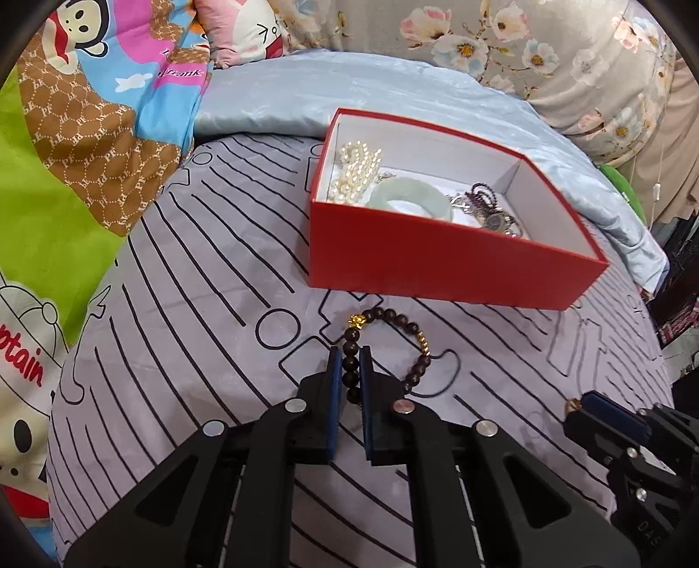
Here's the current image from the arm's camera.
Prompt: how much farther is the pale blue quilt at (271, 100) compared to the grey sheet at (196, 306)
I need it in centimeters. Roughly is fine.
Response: 16 cm

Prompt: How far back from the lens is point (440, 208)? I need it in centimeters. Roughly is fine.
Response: 22 cm

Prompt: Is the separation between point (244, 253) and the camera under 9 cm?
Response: no

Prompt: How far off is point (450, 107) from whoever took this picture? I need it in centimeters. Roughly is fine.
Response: 43 cm

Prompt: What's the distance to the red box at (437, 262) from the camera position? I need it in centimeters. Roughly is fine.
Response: 15 cm

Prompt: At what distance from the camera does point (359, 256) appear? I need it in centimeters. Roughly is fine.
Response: 15 cm

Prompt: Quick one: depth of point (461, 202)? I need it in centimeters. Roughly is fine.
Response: 26 cm

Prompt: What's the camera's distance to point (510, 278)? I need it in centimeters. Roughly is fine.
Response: 15 cm

